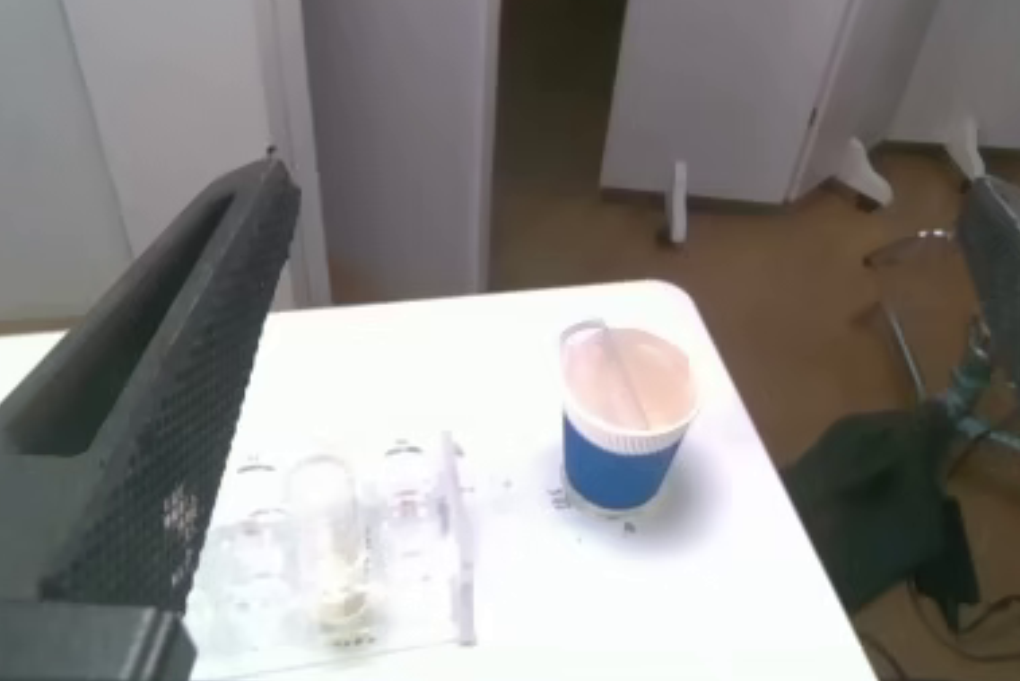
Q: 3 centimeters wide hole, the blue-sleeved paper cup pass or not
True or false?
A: False.
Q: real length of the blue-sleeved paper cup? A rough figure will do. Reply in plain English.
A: Measured end to end, the blue-sleeved paper cup is approximately 10 centimeters.
